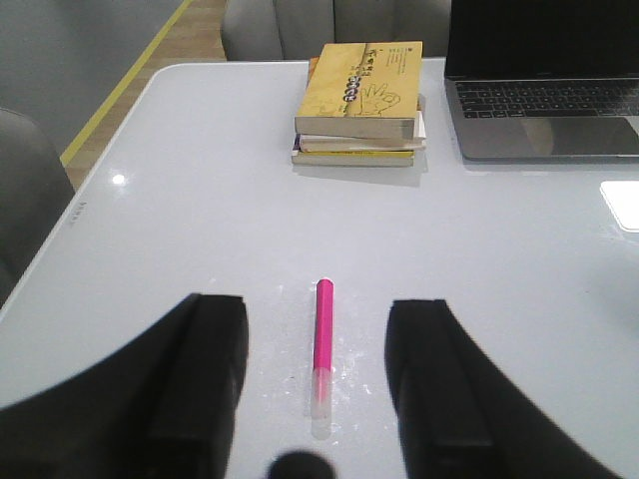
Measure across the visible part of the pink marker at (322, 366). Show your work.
True span ≈ 12.6 cm
Edge pixels: (321, 418), (324, 279)
Span in pixels = √((324 - 321)² + (418 - 279)²) = 139 px
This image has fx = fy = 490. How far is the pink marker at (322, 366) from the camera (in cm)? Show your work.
Depth = focal length × true span / span in pixels = 490 × 12.6 / 139 = 44.4 cm
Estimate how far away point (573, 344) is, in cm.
42.0
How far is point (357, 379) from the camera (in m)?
0.405
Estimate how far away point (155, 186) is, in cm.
60.6
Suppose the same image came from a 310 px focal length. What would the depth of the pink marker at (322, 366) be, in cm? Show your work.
Depth = focal length × true span / span in pixels = 310 × 12.6 / 139 = 28.1 cm
